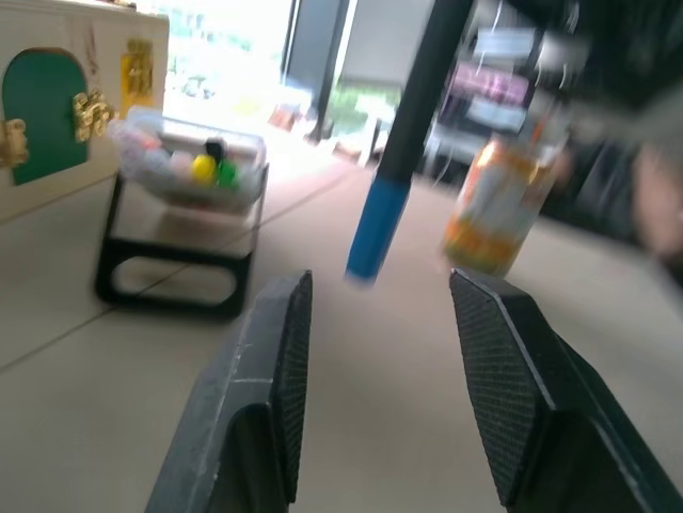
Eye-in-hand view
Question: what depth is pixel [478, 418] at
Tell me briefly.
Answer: The depth of pixel [478, 418] is 8.2 cm.

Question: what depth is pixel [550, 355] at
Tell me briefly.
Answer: The depth of pixel [550, 355] is 6.5 cm.

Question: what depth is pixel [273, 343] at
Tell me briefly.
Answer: The depth of pixel [273, 343] is 6.6 cm.

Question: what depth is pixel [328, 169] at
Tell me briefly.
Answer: The depth of pixel [328, 169] is 52.3 cm.

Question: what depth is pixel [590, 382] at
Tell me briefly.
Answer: The depth of pixel [590, 382] is 6.1 cm.

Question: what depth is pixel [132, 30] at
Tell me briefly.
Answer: The depth of pixel [132, 30] is 31.8 cm.

